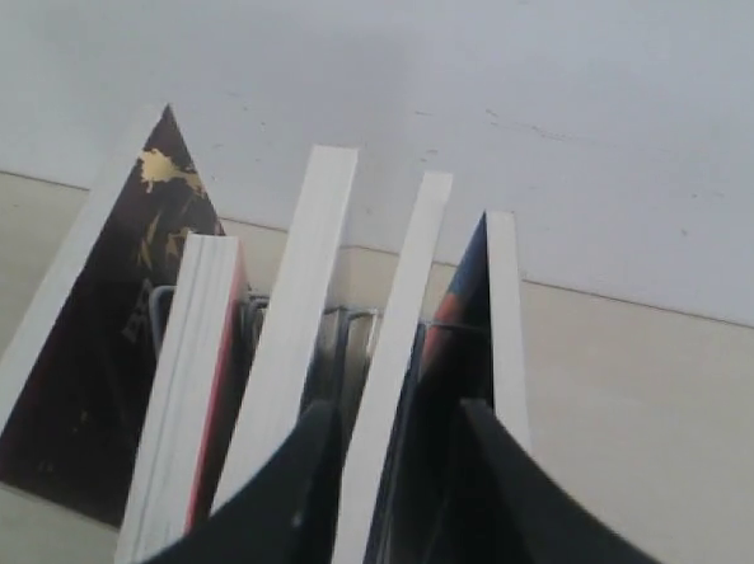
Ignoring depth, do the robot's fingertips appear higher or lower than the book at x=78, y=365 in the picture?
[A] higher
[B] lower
B
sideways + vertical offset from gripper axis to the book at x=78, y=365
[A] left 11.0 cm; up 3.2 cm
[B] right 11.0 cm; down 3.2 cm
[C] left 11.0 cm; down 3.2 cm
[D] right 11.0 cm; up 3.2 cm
C
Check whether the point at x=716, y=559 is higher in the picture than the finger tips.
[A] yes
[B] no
B
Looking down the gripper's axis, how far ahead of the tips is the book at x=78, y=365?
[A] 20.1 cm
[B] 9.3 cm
B
